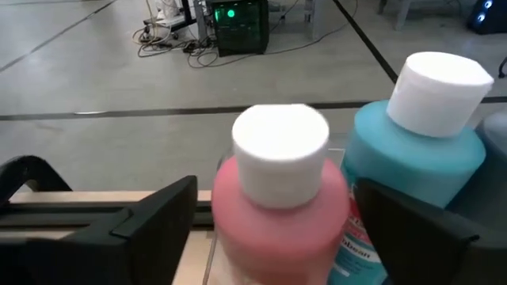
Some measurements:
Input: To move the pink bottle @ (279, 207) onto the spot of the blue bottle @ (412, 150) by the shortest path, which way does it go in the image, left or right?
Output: right
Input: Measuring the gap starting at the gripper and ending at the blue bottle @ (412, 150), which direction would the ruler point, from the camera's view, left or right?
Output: right
